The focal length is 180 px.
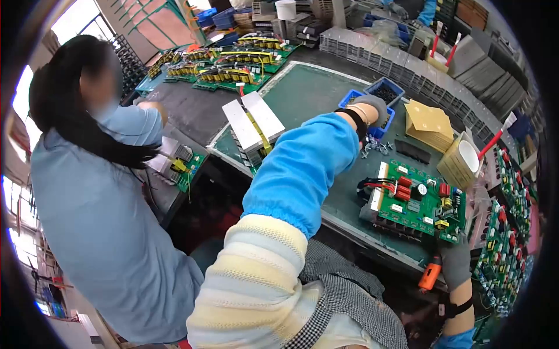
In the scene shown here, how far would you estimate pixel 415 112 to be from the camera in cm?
37.8

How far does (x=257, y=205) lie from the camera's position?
207 mm

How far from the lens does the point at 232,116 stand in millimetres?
422

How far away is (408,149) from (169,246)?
672 millimetres

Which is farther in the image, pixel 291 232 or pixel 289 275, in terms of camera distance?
pixel 291 232

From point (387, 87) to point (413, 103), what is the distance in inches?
4.73

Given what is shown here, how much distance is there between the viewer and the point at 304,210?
0.20 metres

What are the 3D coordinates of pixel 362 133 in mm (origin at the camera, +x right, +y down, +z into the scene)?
(154, -71, 296)

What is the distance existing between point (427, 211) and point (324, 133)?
0.26m

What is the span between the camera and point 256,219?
18.8 centimetres

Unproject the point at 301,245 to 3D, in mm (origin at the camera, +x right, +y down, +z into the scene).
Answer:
(25, 81, 185)

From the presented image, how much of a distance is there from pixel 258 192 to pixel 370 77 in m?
0.63

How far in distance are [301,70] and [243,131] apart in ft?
1.31

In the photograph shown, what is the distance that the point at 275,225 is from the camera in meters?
0.18

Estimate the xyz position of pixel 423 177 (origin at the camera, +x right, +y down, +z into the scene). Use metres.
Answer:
(0.301, 0.011, 0.279)

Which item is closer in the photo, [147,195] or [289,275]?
[289,275]

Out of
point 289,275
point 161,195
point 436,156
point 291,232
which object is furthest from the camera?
point 161,195

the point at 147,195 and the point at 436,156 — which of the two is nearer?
the point at 436,156

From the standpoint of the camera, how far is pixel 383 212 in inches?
10.59

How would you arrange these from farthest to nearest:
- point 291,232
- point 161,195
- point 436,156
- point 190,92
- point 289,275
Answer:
point 190,92 > point 161,195 > point 436,156 > point 291,232 > point 289,275

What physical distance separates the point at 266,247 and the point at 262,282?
0.04 m

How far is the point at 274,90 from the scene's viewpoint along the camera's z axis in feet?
1.89

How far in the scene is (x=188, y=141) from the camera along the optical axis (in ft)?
1.82
